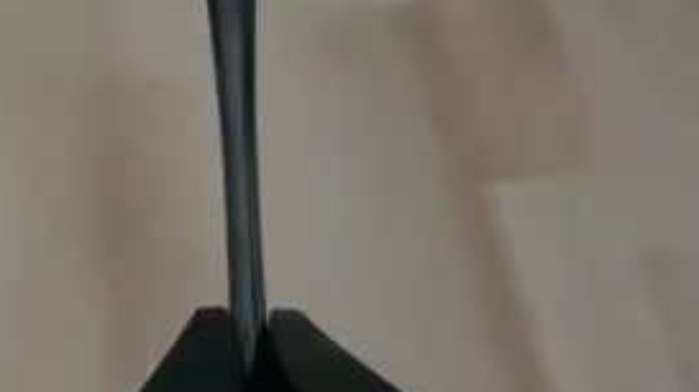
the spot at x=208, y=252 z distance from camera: 28.1 cm
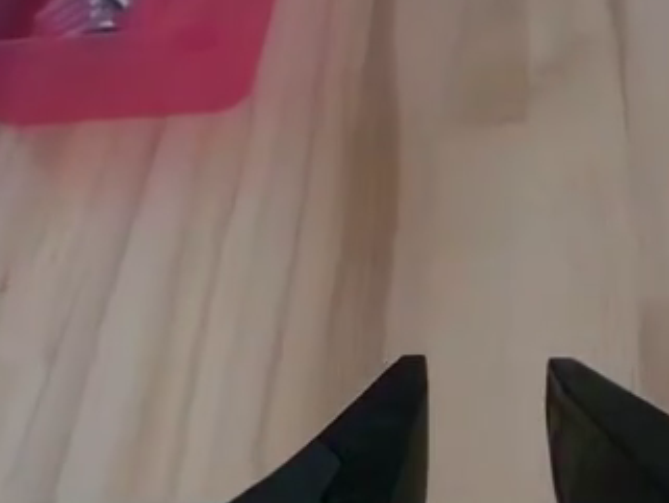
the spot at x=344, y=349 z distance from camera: 30.3 cm
